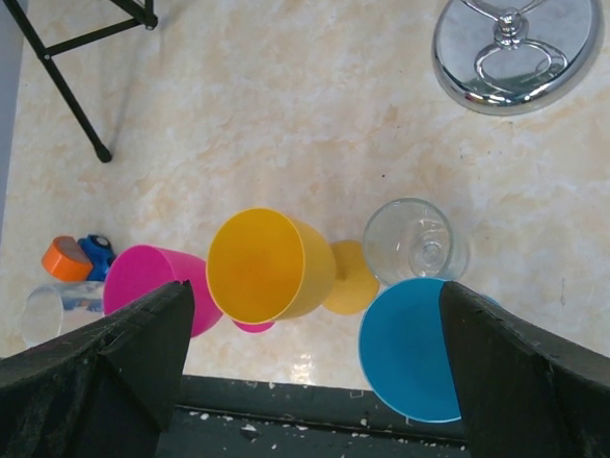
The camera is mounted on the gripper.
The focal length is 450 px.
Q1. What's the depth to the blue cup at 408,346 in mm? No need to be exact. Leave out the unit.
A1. 276

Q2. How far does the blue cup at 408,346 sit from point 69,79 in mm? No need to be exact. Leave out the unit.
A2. 715

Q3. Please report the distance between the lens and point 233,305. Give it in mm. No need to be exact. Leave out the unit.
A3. 330

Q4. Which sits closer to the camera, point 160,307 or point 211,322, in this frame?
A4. point 160,307

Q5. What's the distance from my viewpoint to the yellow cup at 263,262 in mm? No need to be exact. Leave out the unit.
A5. 353

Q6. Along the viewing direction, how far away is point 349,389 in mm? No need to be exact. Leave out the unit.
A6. 451

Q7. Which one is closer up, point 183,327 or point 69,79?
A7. point 183,327

